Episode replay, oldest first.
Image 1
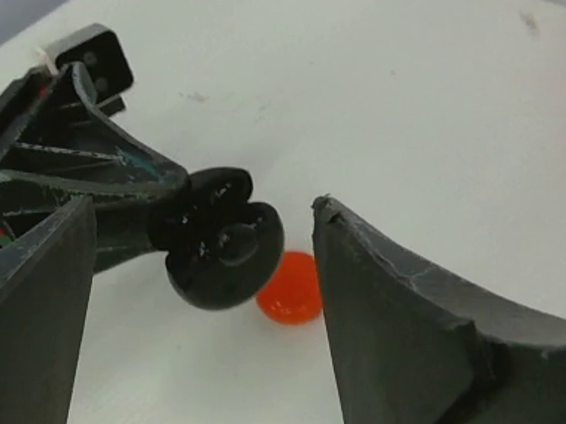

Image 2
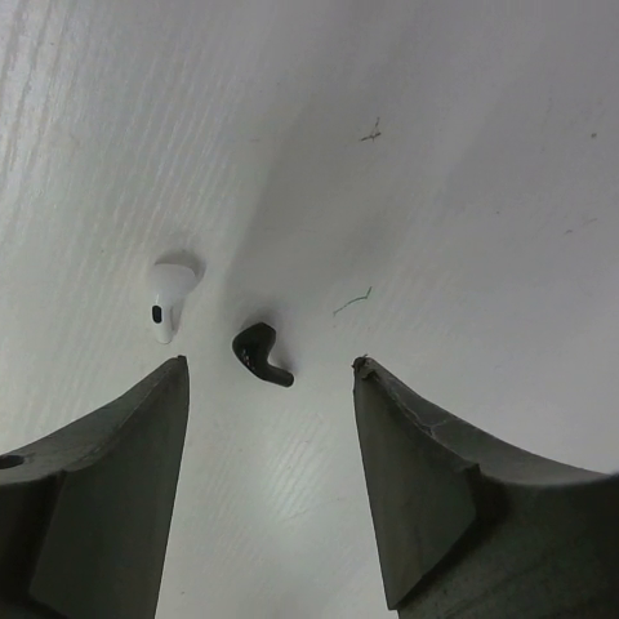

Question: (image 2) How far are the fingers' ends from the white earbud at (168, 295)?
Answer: 4.2 cm away.

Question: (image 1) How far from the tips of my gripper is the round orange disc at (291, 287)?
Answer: Distance is 23.1 cm.

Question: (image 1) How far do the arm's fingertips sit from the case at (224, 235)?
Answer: Approximately 7.2 cm.

